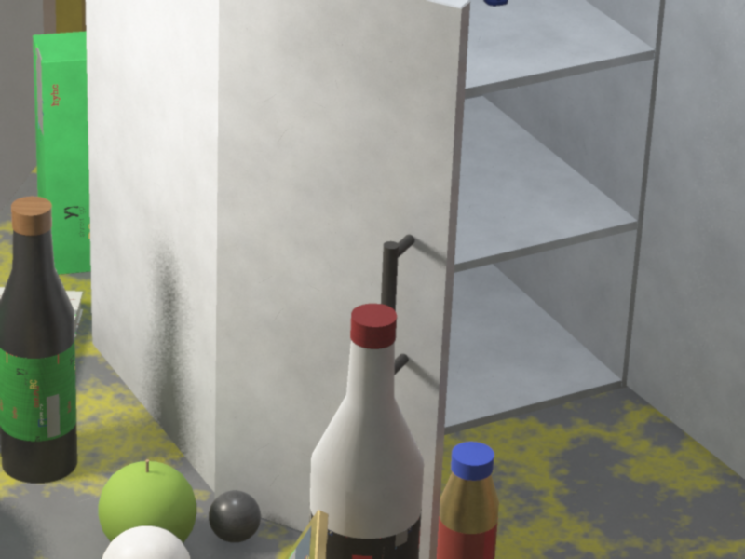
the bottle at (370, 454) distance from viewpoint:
1.7 m
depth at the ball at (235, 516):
2.0 m
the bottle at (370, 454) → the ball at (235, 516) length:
0.3 m
